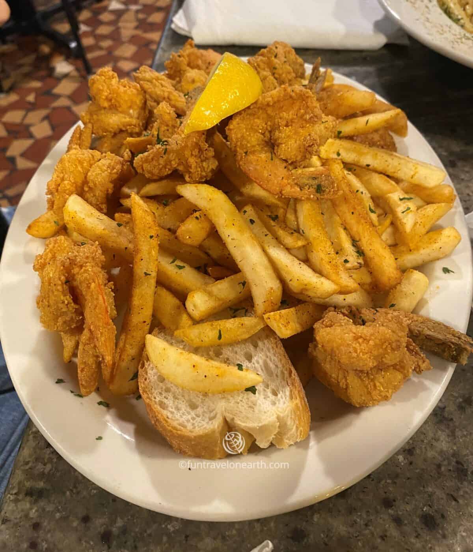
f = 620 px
Looking through the camera, the lemon wedge is about 32.1 cm away.
Looking through the camera, the fried seafood piece located at (78, 305) is about 32.0 cm away.
Of the two, the point at (339, 333) and the point at (470, 263), the one nearest the camera is the point at (339, 333).
The range from the camera to the french fry located at (136, 299) is 32.0 cm.
From the lens, the slice of bread is about 31.0 cm away.
distance from the fried seafood piece located at (78, 305) to the lemon wedge located at (225, 92) is roughly 13.3 cm
The z-distance from the camera to the point at (289, 212) is 34.5 cm.
